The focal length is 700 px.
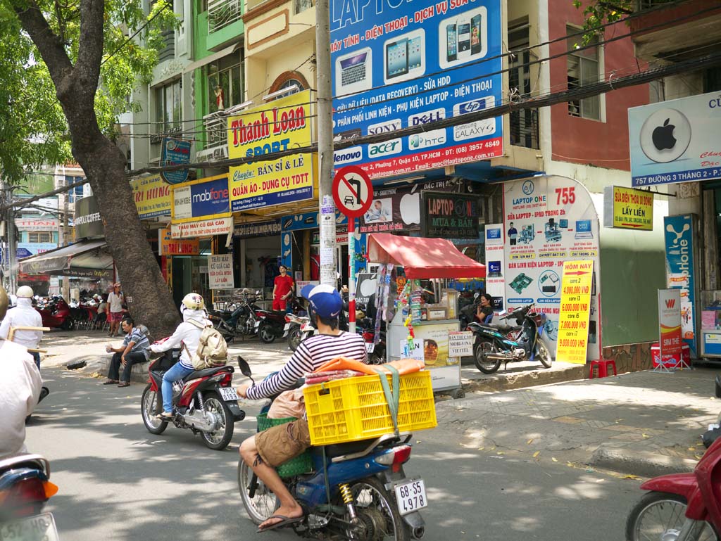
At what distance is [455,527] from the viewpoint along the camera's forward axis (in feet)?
15.6

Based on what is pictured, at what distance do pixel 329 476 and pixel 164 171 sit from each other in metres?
15.9

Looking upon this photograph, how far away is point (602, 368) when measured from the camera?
1266 centimetres

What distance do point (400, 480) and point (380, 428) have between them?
1.05 feet

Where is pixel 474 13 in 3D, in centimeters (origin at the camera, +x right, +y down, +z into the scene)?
(212, -478, 1298)

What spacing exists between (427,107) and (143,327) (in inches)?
266

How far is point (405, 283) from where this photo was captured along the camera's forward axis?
9516 millimetres

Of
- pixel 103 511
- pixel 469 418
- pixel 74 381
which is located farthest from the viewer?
pixel 74 381

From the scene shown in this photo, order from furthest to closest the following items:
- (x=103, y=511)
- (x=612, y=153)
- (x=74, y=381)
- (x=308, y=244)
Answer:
(x=308, y=244)
(x=612, y=153)
(x=74, y=381)
(x=103, y=511)

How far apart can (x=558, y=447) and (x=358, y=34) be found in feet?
36.2

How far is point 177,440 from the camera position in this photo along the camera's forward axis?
7.57 m

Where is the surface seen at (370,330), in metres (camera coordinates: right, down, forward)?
(0.16, 1.02, 11.97)

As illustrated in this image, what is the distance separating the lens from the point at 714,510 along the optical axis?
10.4ft

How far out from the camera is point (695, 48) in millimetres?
11859

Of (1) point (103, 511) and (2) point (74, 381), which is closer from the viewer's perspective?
(1) point (103, 511)

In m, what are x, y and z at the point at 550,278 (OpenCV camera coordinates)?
(3.64, 0.16, 13.41)

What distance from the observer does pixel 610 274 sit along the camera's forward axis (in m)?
13.3

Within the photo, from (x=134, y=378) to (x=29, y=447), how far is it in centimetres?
533

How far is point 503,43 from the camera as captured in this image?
41.2ft

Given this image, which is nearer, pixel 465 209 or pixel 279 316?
pixel 465 209

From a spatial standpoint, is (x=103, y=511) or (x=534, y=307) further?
(x=534, y=307)

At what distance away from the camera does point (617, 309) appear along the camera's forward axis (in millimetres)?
13414

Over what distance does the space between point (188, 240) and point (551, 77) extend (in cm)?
1301
